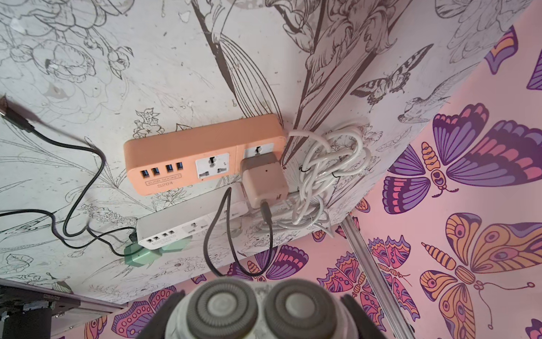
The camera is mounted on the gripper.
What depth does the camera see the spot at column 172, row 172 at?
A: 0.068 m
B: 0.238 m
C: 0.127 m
B
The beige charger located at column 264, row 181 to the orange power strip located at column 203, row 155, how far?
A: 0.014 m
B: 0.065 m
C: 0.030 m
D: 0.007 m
B
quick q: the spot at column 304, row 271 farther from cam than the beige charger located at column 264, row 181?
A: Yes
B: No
A
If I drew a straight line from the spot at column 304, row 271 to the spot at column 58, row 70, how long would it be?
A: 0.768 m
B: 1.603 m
A
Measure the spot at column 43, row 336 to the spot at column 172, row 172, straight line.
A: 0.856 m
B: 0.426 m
B
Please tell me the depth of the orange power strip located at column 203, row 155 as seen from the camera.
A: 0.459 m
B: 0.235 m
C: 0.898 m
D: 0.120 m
B
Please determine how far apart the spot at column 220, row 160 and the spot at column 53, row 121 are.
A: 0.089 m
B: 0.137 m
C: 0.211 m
B
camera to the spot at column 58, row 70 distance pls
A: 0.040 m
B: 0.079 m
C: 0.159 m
C
